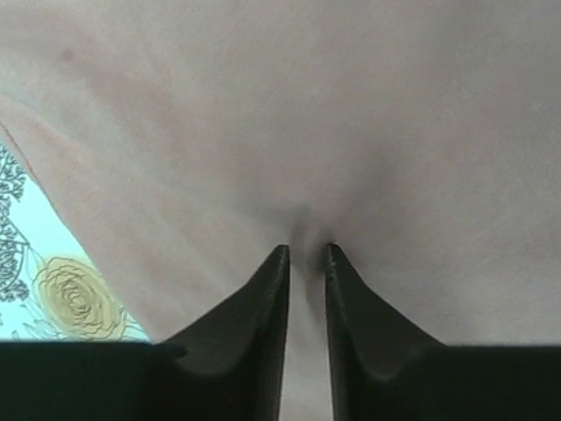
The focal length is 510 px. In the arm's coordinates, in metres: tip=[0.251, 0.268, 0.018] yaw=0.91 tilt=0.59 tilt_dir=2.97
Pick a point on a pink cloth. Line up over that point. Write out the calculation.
Pink cloth: at (456, 77)
Going straight down, the gripper lands at: (312, 246)
Error right in the picture ≈ 0.037 m
Error up in the picture ≈ 0.052 m
Picture right, in the arm's axes = (cos(yaw), sin(yaw)) = (cos(0.91), sin(0.91)) = (0.614, 0.790)
Picture up, in the arm's axes = (-sin(yaw), cos(yaw)) = (-0.790, 0.614)
Move = error right × picture right + error up × picture up = 0.037 × (0.614, 0.790) + 0.052 × (-0.790, 0.614) = (-0.018, 0.061) m
New position = tip + move = (0.251, 0.268) + (-0.018, 0.061) = (0.233, 0.329) m
Length of the move = √((-0.018)² + 0.061²) = 0.064 m
Lined up already (within 0.02 m)? 0.064 ≥ 0.02, so no
